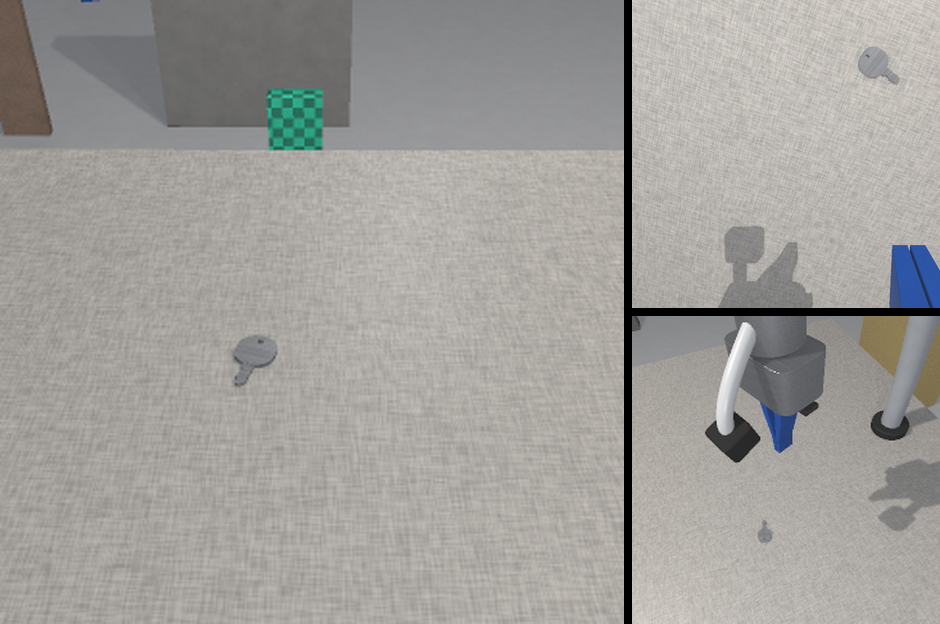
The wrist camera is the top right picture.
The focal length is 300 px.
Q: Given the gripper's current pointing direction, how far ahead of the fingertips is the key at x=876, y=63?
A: 229 mm
